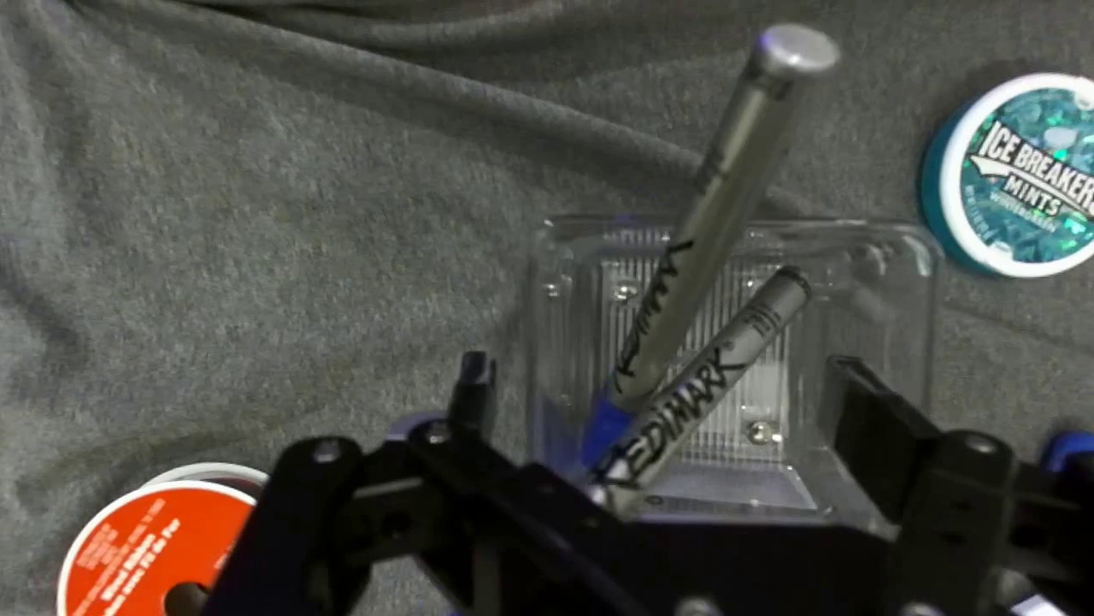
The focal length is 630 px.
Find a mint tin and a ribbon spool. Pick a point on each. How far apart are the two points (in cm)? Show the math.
Mint tin: pixel (1026, 174), depth ≈ 24.5 cm
Ribbon spool: pixel (146, 548), depth ≈ 24.9 cm
Gap in the image plane ≈ 37.6 cm
Depth gap = 24.9 - 24.5 = 0.4 cm
Distance = sqrt(gap in the image plane^2 + depth gap^2) = sqrt(37.6^2 + 0.4^2) = 37.6 cm
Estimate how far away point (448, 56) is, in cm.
24.5
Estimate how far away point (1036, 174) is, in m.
0.24
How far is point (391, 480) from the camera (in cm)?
11.1
